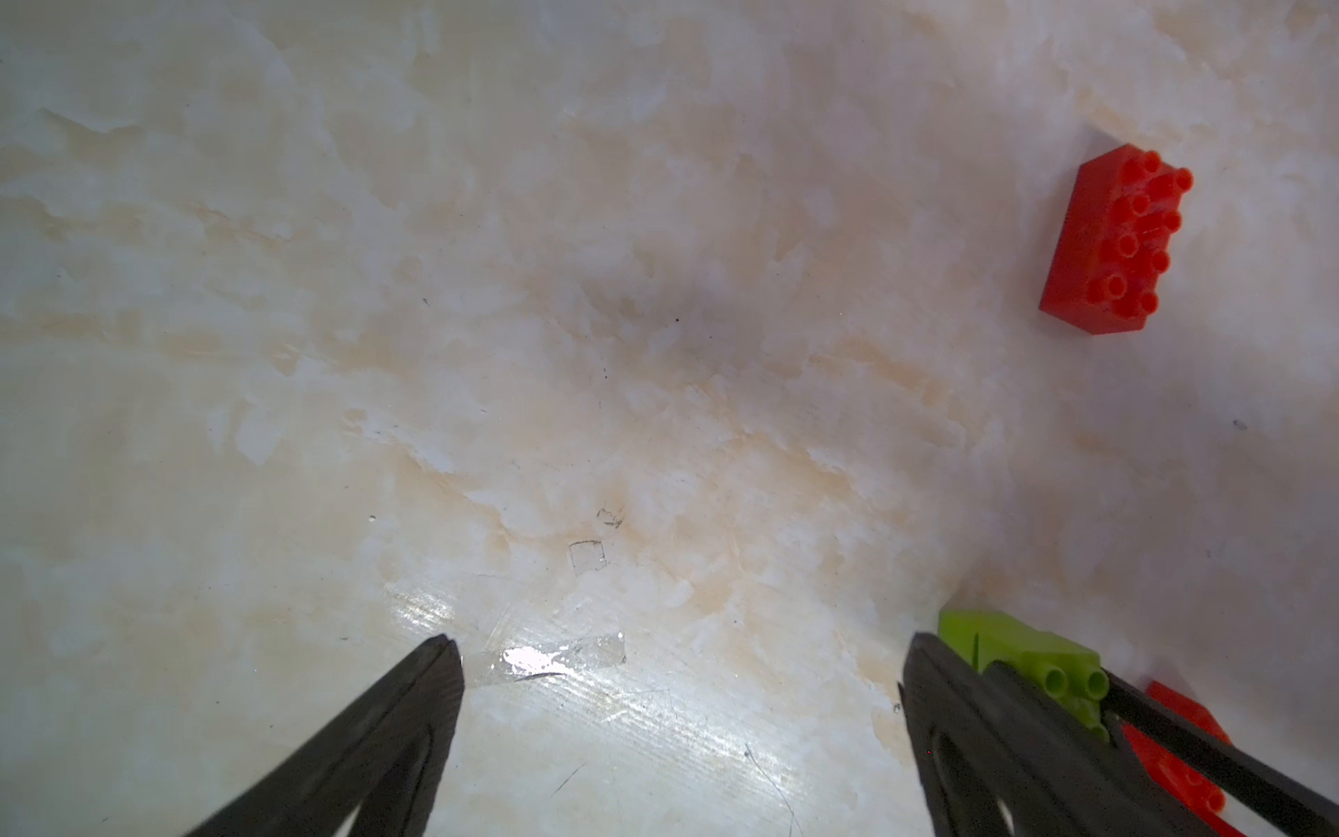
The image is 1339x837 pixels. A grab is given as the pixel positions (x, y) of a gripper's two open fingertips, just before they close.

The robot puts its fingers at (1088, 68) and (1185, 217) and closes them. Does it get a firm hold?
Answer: No

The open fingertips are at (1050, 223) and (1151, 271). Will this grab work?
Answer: Yes

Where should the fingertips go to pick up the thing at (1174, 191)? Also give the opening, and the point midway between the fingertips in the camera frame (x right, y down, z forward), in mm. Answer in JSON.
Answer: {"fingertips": [[1012, 267], [1172, 250]], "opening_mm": 81, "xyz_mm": [180, -57, 200]}

